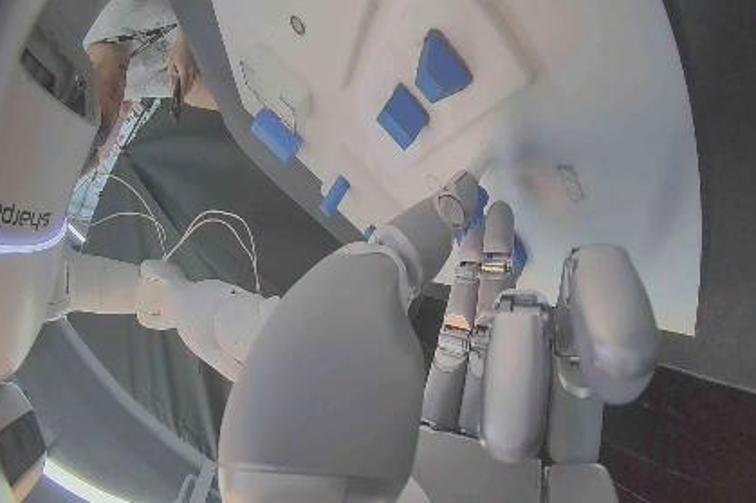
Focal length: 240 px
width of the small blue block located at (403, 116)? 2.1 centimetres
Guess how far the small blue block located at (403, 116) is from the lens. 11.4 centimetres
